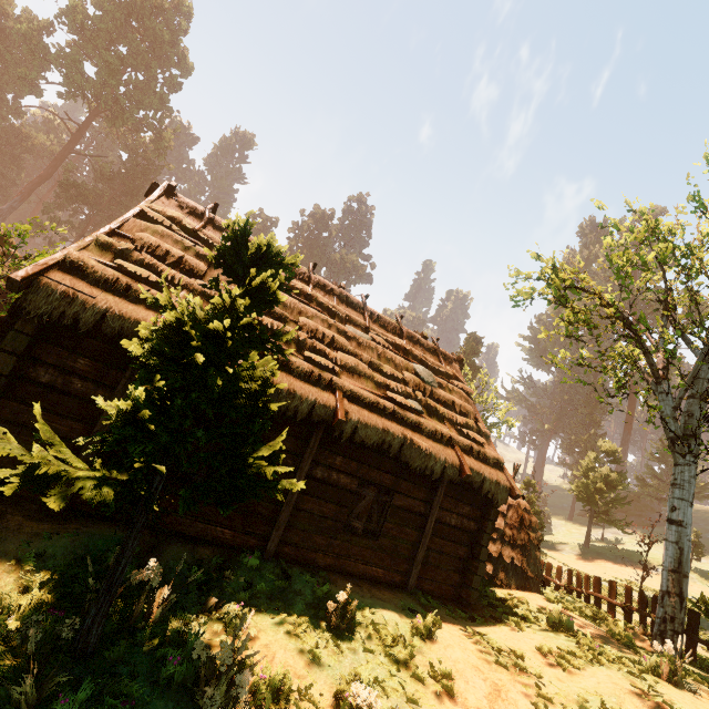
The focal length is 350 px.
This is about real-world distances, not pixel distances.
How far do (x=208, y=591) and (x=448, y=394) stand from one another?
8.59m

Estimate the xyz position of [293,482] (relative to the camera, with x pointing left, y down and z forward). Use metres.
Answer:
(0.94, 1.96, 5.43)

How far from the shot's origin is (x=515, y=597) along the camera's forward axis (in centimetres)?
1046

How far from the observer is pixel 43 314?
6.02 metres

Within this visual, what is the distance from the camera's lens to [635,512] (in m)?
56.2

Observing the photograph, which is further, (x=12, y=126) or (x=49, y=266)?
(x=12, y=126)

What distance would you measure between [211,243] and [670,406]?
51.7 ft

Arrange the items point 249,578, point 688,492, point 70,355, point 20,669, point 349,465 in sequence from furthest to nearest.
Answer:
point 688,492 → point 349,465 → point 249,578 → point 70,355 → point 20,669

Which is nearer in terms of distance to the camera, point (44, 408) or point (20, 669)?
point (20, 669)

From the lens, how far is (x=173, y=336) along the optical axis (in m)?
4.18

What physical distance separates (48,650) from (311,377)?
580 centimetres

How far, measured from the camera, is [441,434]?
33.2ft

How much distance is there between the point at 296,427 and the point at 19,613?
4958 mm

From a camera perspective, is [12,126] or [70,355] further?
[12,126]

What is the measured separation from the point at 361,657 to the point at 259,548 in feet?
9.40

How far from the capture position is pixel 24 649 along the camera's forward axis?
4.27m

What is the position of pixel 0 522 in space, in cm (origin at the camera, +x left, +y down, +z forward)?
(546, 259, 547)

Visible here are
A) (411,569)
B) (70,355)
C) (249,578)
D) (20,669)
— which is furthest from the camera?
(411,569)

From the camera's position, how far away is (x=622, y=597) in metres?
21.8

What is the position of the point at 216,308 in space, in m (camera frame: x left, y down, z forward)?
(1.75, -0.58, 4.49)

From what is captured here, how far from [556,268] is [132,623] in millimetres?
15795

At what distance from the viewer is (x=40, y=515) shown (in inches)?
247

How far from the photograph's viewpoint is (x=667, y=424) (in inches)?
456
